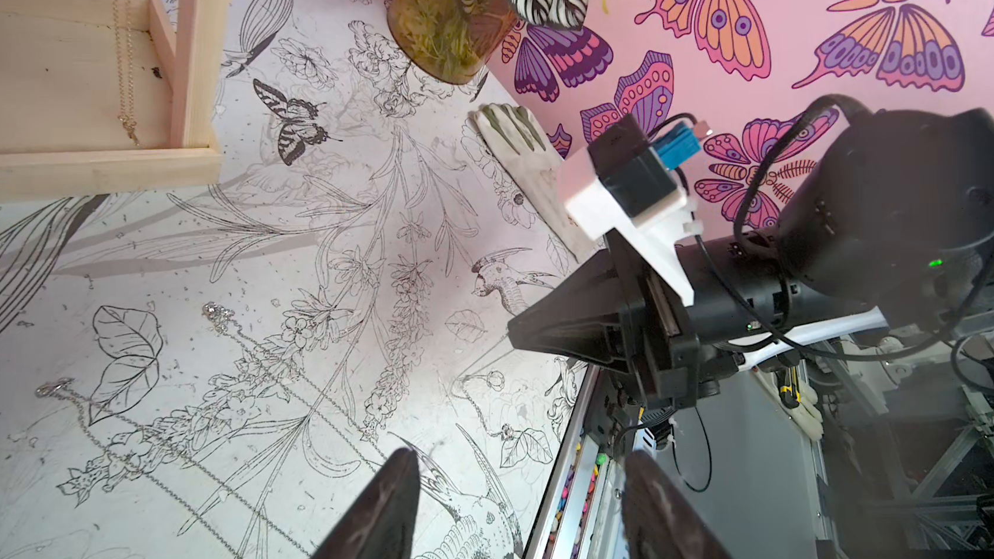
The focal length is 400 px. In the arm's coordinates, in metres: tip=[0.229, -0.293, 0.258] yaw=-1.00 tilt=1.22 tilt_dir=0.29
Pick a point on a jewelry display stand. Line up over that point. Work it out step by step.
Jewelry display stand: at (54, 140)
Spot straight below the gripper: (289, 534)
Error right in the picture ≈ -0.214 m
Error up in the picture ≈ 0.197 m
Picture right, in the arm's axes = (cos(yaw), sin(yaw)) = (cos(-1.00), sin(-1.00)) = (0.540, -0.841)
Picture up, in the arm's axes = (-sin(yaw), cos(yaw)) = (0.841, 0.540)
Move = error right × picture right + error up × picture up = -0.214 × (0.540, -0.841) + 0.197 × (0.841, 0.540) = (0.050, 0.286) m
New position = tip + move = (0.229, -0.293) + (0.050, 0.286) = (0.279, -0.007) m
Distance to move = √(0.050² + 0.286²) = 0.290 m
Already lined up (within 0.02 m)? 0.290 ≥ 0.02, so no
